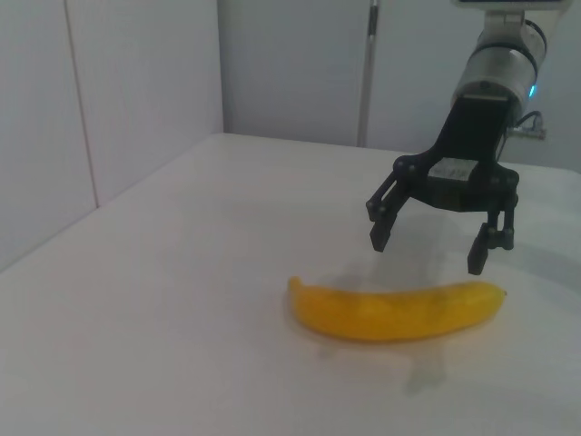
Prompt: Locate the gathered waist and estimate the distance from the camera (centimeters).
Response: I can't tell, because I don't see any gathered waist.

Prompt: Is a banana in the frame?
Response: Yes.

Prompt: Please report the distance between the lens and the spot at pixel (x=224, y=405).
Response: 37.8cm.

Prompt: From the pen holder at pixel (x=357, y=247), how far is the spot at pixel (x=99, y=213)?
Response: The camera can't see the pen holder from here.

